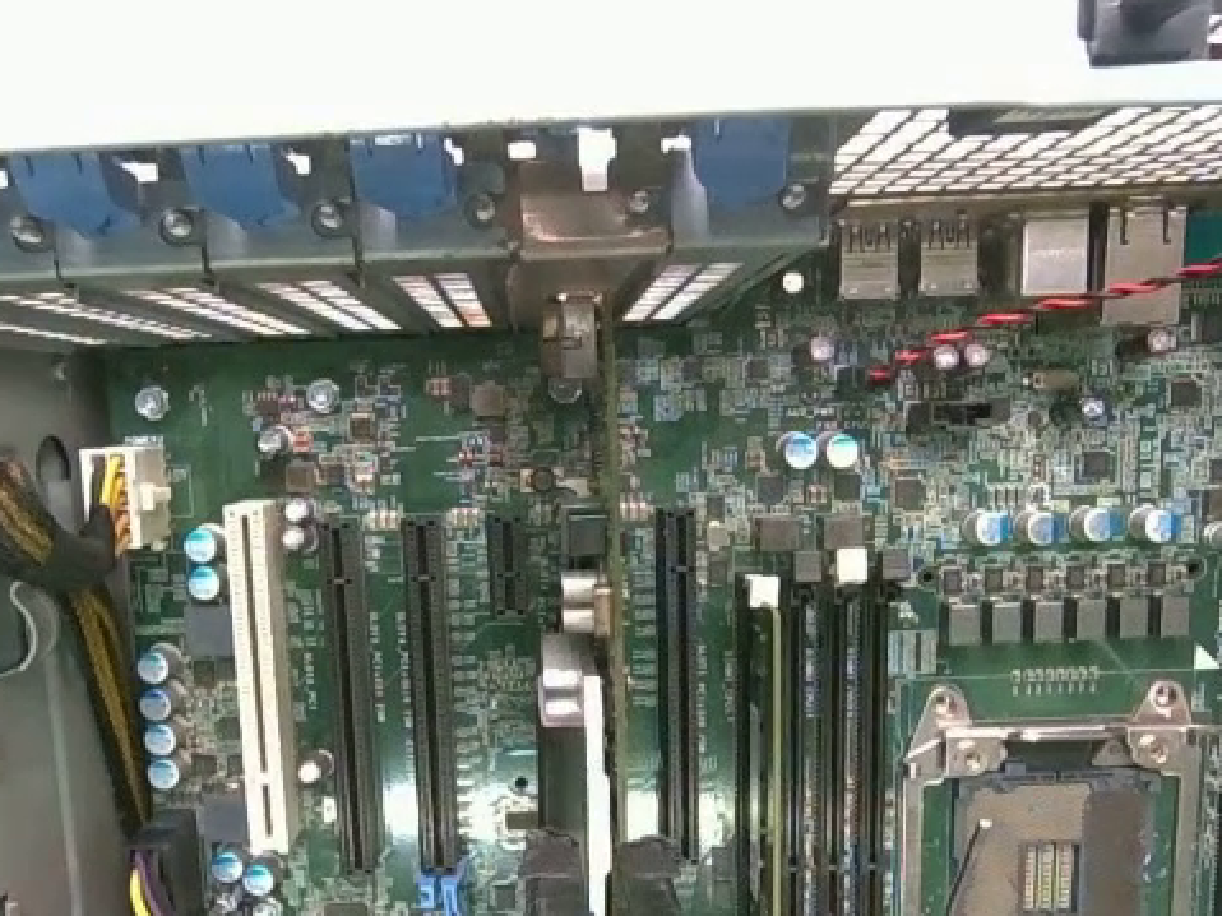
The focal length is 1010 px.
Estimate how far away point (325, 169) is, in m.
0.129
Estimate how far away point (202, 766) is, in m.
0.256
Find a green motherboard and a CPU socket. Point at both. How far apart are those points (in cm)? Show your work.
Green motherboard: pixel (998, 452), depth ~ 24.4 cm
CPU socket: pixel (1049, 873), depth ~ 25.8 cm
Gap across the image ~ 10.9 cm
Depth gap = 25.8 - 24.4 = 1.4 cm
Distance = sqrt(gap across the image**2 + depth gap**2) = sqrt(10.9**2 + 1.4**2) = 11.0 cm
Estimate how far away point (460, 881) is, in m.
0.258
